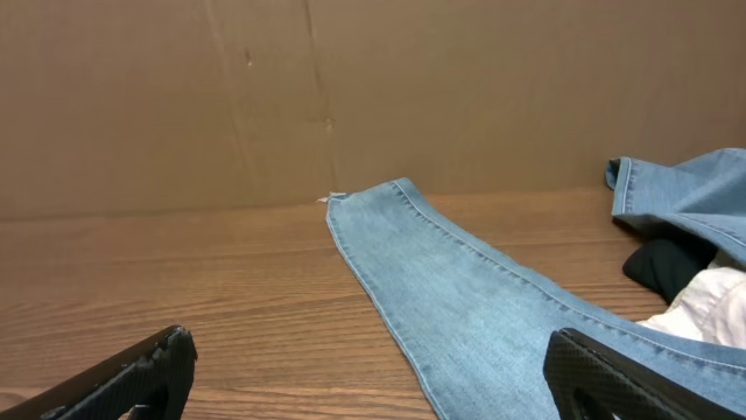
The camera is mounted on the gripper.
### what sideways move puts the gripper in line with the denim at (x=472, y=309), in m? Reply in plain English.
Measured sideways from the fingers, the position of the denim at (x=472, y=309) is 0.099 m to the right.

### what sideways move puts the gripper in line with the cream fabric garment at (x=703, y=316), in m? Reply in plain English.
Measured sideways from the fingers, the position of the cream fabric garment at (x=703, y=316) is 0.253 m to the right.

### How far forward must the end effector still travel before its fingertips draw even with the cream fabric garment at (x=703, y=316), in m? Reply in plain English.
Looking down the gripper's axis, the fingertips are behind the cream fabric garment at (x=703, y=316) by 0.156 m.

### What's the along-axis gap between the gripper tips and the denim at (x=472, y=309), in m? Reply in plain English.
Along the gripper's pointing direction, the denim at (x=472, y=309) lies ahead of the fingertips by 0.225 m.

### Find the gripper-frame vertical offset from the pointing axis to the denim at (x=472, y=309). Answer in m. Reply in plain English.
The TCP, moving up or down in the gripper frame to center on the denim at (x=472, y=309), needs to go 0.173 m down.

